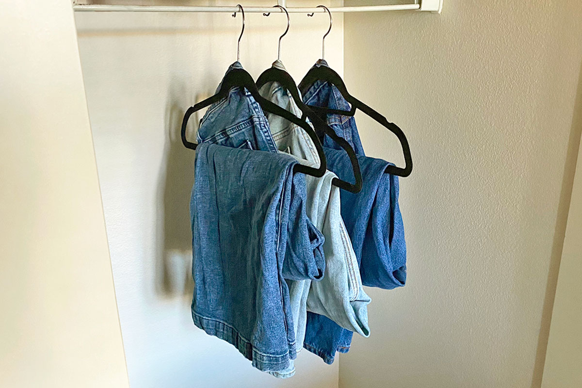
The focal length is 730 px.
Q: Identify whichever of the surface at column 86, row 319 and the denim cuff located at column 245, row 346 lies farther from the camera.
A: The denim cuff located at column 245, row 346
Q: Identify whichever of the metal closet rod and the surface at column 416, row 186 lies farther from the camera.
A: The surface at column 416, row 186
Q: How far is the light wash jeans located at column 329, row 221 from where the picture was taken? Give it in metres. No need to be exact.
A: About 1.7m
